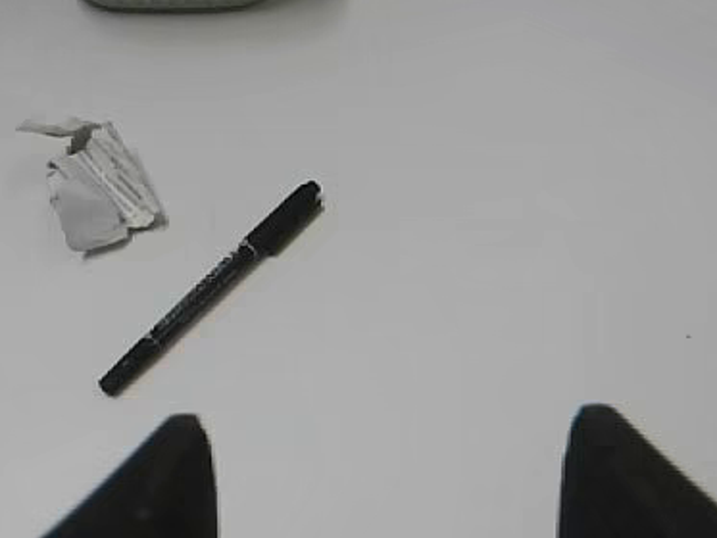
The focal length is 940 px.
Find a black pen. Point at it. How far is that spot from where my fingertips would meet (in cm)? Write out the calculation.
Where the fingertips would meet: at (394, 485), depth: about 12.1 cm
Black pen: at (270, 237), depth: about 42.8 cm
Ahead = object depth - fingertip depth = 42.8 - 12.1 = 30.7 cm
Right of the fingertips: about -5.9 cm
Down from the fingertips: about -4.8 cm
Total distance = sqrt(ahead^2 + right^2 + down^2) = sqrt(30.7^2 + (-5.9)^2 + (-4.8)^2) = 31.6 cm
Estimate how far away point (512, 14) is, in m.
0.544
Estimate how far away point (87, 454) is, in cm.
36.9
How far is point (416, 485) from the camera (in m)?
0.363
